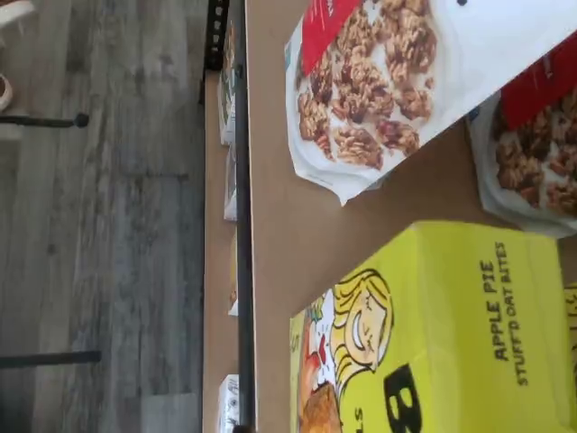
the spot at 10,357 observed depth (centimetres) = 92.0
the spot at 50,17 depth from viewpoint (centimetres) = 118.2
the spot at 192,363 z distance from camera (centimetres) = 97.4
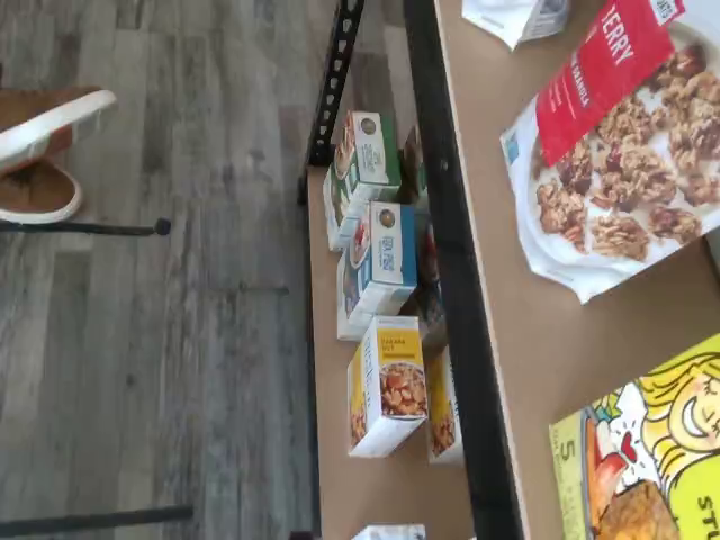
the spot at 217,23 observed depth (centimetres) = 141.5
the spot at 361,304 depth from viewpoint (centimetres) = 93.3
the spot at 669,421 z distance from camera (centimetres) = 25.4
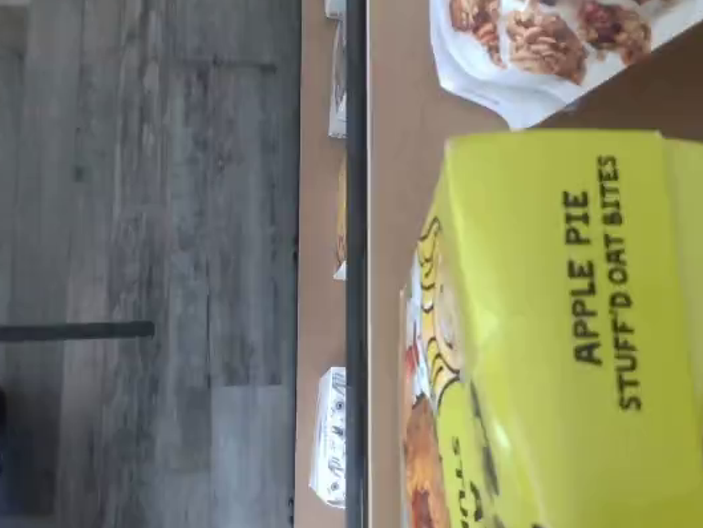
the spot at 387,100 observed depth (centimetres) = 30.1
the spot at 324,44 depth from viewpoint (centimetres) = 101.3
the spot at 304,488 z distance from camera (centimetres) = 89.8
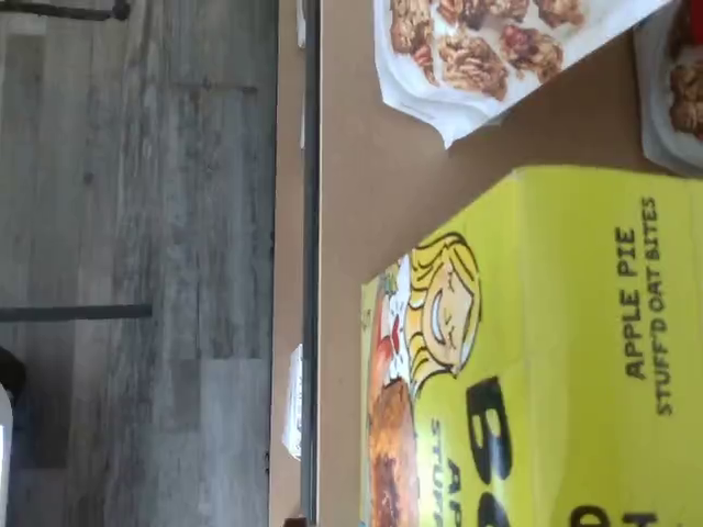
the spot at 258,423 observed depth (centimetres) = 95.5
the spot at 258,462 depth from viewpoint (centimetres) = 94.5
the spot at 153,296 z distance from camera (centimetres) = 96.4
